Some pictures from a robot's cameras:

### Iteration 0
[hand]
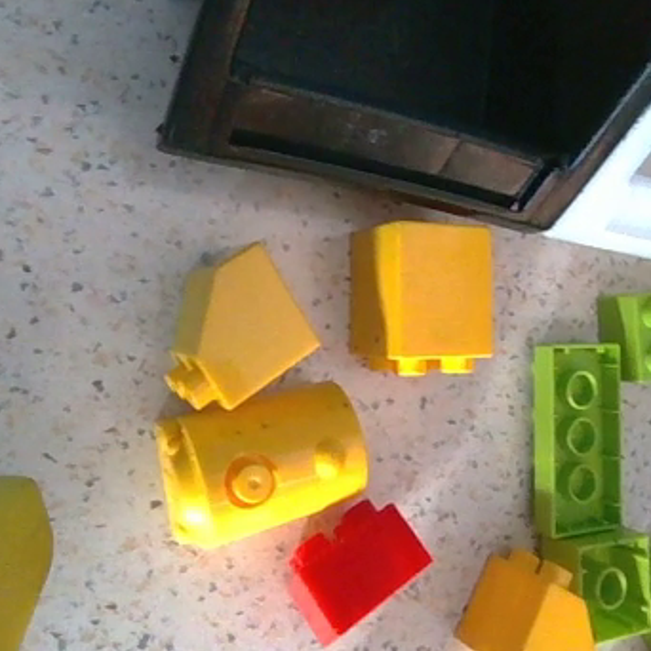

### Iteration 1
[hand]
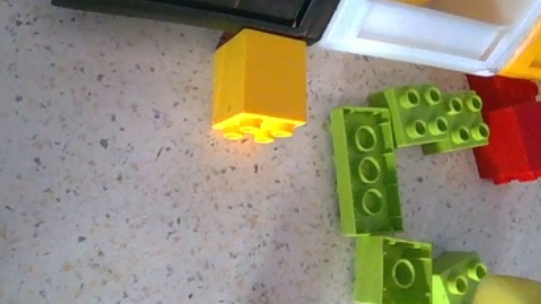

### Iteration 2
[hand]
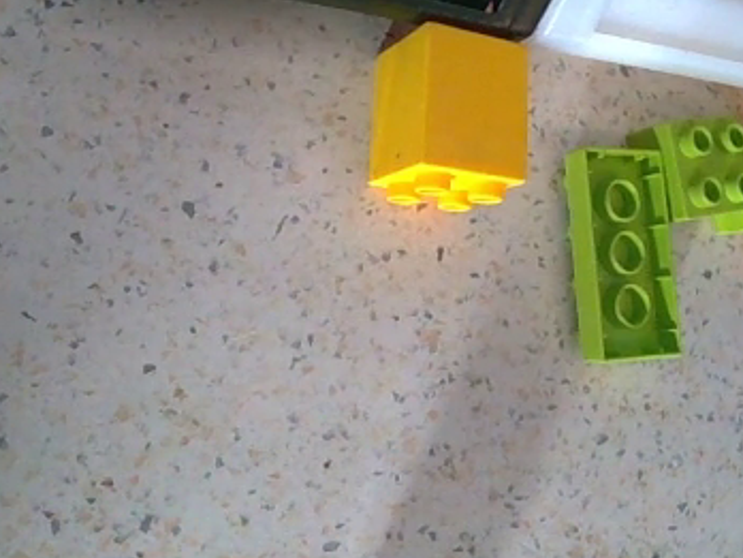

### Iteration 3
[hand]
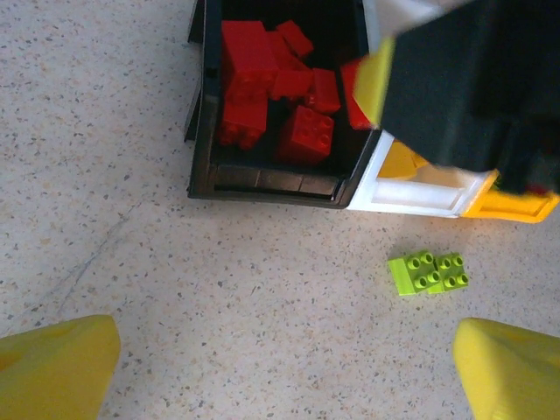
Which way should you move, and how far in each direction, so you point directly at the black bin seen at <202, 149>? 49 mm to the left / 14 mm up
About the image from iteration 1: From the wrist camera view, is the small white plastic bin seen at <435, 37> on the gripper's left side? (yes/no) No
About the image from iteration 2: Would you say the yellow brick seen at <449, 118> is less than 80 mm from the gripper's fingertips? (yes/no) No
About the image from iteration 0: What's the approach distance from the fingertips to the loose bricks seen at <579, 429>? 136 mm
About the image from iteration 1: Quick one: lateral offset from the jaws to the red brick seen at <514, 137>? 164 mm to the right
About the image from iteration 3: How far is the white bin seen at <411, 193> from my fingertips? 216 mm
